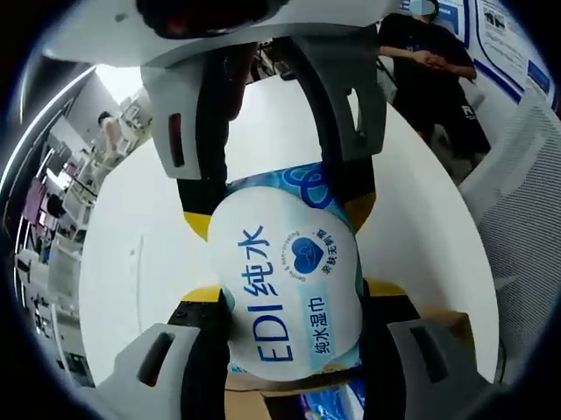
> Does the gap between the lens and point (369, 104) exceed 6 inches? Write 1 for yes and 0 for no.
0
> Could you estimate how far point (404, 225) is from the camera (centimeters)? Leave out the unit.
18.9
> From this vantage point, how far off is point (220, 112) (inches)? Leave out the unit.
3.1
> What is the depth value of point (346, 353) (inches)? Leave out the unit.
2.6
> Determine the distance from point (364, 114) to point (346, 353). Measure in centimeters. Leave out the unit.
11.1
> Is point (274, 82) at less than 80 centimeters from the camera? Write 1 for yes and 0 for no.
1
